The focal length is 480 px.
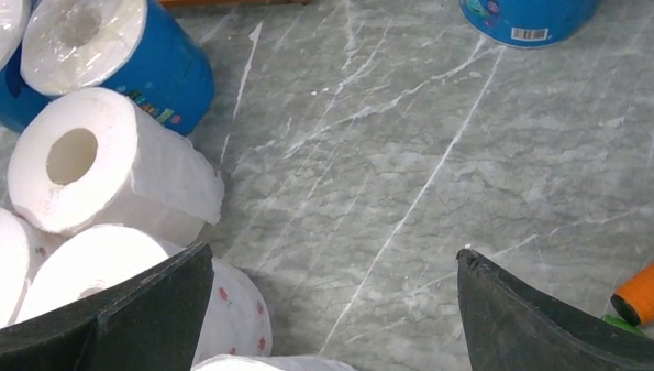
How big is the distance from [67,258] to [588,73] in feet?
1.218

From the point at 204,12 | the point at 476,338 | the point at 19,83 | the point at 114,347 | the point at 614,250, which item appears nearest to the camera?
the point at 114,347

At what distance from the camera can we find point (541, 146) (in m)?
0.337

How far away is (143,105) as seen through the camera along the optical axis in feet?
1.232

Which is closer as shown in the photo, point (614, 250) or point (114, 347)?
point (114, 347)

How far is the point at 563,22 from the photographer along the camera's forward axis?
33.5cm

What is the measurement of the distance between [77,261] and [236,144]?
170 millimetres

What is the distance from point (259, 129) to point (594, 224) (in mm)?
267

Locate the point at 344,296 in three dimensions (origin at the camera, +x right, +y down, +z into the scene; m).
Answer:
(0.013, 0.080, 0.343)

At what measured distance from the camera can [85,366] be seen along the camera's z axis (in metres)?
0.082

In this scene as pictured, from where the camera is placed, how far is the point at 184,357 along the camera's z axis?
0.127 m

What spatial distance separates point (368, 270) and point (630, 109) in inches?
8.59

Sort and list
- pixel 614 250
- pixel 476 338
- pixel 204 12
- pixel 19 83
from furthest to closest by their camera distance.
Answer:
pixel 204 12 > pixel 19 83 > pixel 614 250 > pixel 476 338

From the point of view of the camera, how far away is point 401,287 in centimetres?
33.3

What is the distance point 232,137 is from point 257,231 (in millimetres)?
90

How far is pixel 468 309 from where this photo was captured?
0.428 feet

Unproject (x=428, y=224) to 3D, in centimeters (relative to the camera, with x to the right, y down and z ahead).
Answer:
(7.3, 2.8, 34.2)

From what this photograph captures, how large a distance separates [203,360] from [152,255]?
0.210 ft

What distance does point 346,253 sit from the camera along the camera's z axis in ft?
1.157

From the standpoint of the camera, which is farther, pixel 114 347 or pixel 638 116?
pixel 638 116

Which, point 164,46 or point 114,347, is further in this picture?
point 164,46

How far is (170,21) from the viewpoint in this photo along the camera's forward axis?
0.384 metres

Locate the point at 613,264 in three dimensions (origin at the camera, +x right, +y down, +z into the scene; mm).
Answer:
(186, 51, 298)
